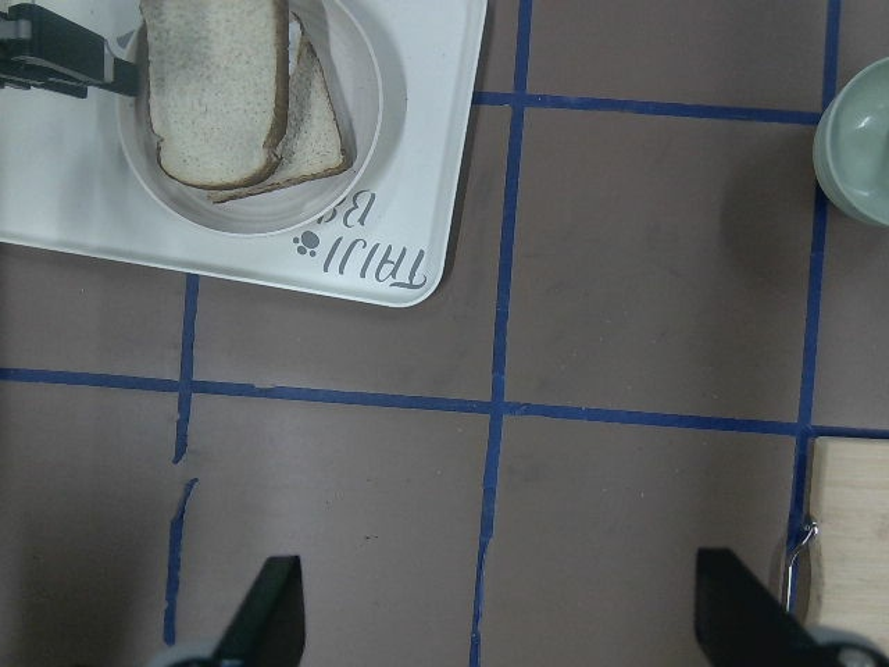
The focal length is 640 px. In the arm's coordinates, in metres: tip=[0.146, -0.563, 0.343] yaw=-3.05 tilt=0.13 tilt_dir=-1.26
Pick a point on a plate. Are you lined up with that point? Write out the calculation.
Plate: at (368, 139)
Going straight down, the gripper lands at: (478, 424)
Gap right in the picture ≈ -0.081 m
Gap up in the picture ≈ 0.222 m
Picture right, in the arm's axes = (cos(yaw), sin(yaw)) = (cos(-3.05), sin(-3.05)) = (-0.996, -0.091)
Picture up, in the arm's axes = (-sin(yaw), cos(yaw)) = (0.091, -0.996)
Move = gap right × picture right + gap up × picture up = -0.081 × (-0.996, -0.091) + 0.222 × (0.091, -0.996) = (0.101, -0.214) m
New position = tip + move = (0.146, -0.563) + (0.101, -0.214) = (0.247, -0.777) m
Distance to move = √(0.101² + (-0.214)²) = 0.237 m
Lined up (within 0.02 m)? 0.237 ≥ 0.02, so no
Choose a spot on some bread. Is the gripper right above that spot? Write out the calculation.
Bread: at (215, 89)
Going straight down, the gripper lands at: (478, 424)
Gap right in the picture ≈ -0.183 m
Gap up in the picture ≈ 0.247 m
Picture right, in the arm's axes = (cos(yaw), sin(yaw)) = (cos(-3.05), sin(-3.05)) = (-0.996, -0.091)
Picture up, in the arm's axes = (-sin(yaw), cos(yaw)) = (0.091, -0.996)
Move = gap right × picture right + gap up × picture up = -0.183 × (-0.996, -0.091) + 0.247 × (0.091, -0.996) = (0.205, -0.229) m
New position = tip + move = (0.146, -0.563) + (0.205, -0.229) = (0.351, -0.792) m
Distance to move = √(0.205² + (-0.229)²) = 0.307 m
Lined up (within 0.02 m)? 0.307 ≥ 0.02, so no
